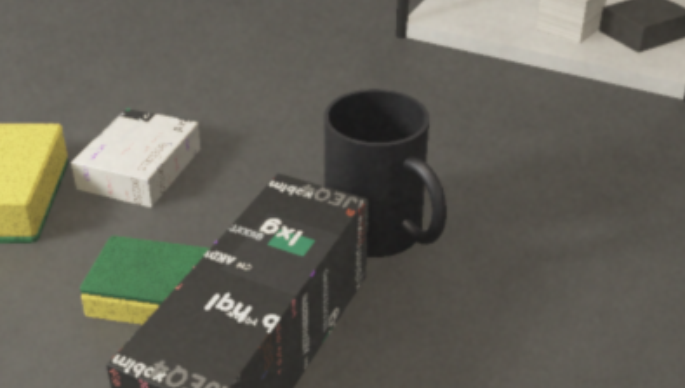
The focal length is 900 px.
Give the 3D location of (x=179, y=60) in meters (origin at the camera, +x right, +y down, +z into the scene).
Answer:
(-0.162, -0.133, 0.884)

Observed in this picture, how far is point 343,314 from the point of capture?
0.609 m

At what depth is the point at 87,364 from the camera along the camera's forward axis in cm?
57.0

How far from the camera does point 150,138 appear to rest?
2.375 feet

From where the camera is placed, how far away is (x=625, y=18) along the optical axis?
86.4 cm

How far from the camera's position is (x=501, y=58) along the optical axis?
34.97 inches

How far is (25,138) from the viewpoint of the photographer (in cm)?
70.3

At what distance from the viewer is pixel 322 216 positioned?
0.579 metres

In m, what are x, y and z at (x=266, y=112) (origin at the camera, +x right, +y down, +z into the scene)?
(-0.068, -0.073, 0.808)

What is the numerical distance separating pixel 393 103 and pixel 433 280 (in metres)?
0.129

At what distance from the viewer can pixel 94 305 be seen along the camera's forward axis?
593 mm

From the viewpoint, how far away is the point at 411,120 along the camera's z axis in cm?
65.1

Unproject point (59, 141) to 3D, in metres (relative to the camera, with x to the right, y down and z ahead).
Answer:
(-0.227, -0.042, 0.715)
